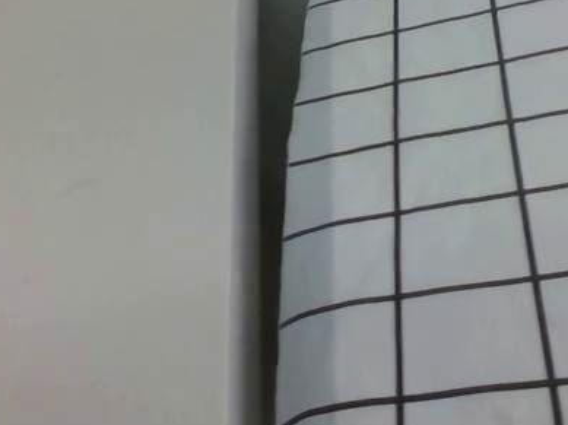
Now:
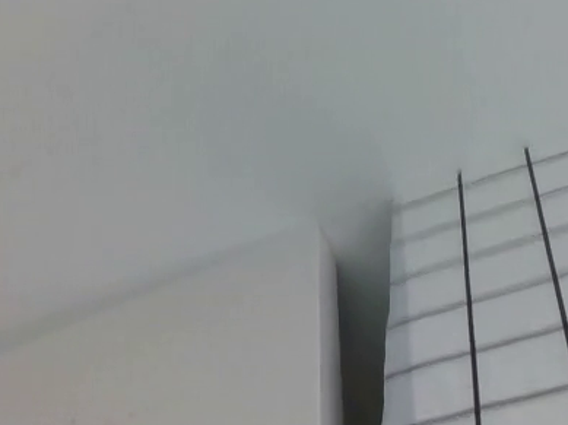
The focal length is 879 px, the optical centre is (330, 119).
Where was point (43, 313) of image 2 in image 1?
out of view
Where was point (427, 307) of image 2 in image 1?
out of view
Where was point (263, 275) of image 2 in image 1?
out of view
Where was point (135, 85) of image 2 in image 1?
out of view
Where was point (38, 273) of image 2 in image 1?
out of view
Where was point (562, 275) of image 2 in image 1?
out of view
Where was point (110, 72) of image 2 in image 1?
out of view
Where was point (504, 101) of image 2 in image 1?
out of view
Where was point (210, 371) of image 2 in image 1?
[118, 46]
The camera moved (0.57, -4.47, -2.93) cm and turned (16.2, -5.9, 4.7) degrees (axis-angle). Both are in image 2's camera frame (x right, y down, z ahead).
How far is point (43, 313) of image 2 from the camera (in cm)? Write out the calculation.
Match in image 1: out of view, so can't triangulate
Estimated depth ≈ 72.5 cm
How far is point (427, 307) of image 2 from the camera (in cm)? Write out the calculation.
Match in image 1: out of view, so can't triangulate
Estimated depth ≈ 52.6 cm
